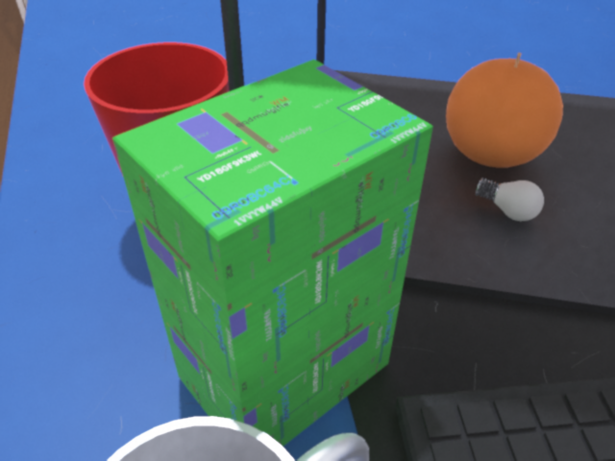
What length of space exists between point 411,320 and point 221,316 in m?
0.176

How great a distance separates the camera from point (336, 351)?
0.265 metres

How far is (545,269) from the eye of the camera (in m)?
0.366

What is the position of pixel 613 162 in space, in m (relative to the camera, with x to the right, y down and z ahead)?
(0.245, -0.054, 0.451)

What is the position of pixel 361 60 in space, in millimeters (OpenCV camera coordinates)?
(57, -179, 592)

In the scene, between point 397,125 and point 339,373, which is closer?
point 397,125

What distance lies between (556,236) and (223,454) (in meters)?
0.279

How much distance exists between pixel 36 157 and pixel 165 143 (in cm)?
31.7

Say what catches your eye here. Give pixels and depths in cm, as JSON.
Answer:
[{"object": "box", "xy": [278, 240], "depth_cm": 18.6}]

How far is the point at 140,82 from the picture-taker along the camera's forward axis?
372mm

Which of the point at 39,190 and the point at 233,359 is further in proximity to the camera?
the point at 39,190

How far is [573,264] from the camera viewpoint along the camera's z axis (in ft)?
1.212

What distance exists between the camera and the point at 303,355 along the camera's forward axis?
244 mm

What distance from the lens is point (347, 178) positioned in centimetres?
19.3

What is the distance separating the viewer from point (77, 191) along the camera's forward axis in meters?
0.432

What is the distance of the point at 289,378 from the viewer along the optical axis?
0.813ft

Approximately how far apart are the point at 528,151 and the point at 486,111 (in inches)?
1.70

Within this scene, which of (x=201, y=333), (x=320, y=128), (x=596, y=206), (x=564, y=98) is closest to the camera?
(x=320, y=128)
